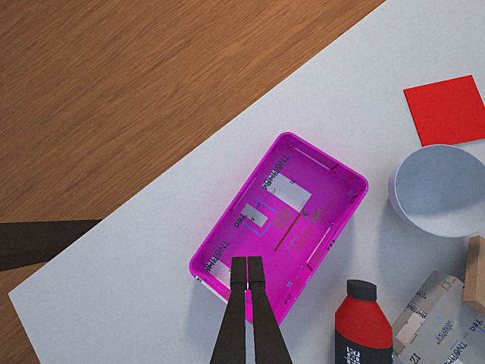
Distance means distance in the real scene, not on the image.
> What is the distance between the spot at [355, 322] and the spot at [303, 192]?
~15.2 cm.
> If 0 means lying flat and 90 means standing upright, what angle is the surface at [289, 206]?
~0°.
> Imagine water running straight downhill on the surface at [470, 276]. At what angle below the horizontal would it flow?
~90°.
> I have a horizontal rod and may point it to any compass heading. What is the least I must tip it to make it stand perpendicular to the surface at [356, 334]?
~56°.
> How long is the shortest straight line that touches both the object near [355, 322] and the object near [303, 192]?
~4.0 cm.
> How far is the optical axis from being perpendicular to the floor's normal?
~80°.
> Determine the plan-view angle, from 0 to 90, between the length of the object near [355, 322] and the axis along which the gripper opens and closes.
~85°.
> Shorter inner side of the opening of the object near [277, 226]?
~11.8 cm.
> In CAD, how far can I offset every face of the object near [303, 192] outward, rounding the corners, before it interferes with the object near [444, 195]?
~2.6 cm.
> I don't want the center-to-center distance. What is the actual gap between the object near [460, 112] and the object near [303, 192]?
~10.5 cm.
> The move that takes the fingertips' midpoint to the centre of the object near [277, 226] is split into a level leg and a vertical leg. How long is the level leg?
~3.4 cm.
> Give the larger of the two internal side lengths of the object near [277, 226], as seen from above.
~20.7 cm.
